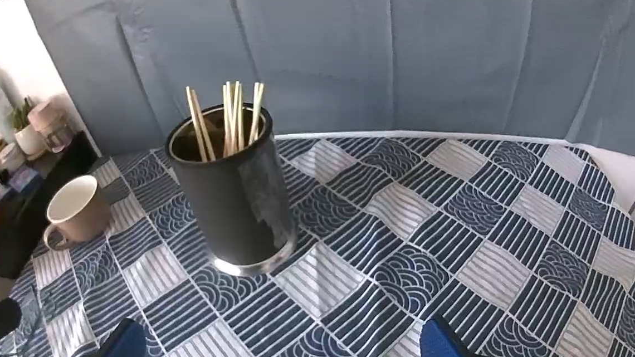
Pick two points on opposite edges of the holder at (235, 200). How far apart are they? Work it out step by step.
Physical span: about 10.2 cm
Edges: (188, 204), (285, 182)
Apparent span = sqrt((285 - 188)^2 + (204 - 182)^2) = 99 px
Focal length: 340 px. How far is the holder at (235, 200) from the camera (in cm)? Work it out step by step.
Depth = focal length * physical span / apparent span = 340 * 10.2 / 99 = 35.0 cm
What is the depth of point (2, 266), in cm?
43.0
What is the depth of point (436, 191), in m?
0.44
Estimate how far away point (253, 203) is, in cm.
33.1
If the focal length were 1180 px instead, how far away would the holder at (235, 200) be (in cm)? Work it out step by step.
Depth = focal length * physical span / apparent span = 1180 * 10.2 / 99 = 121.6 cm
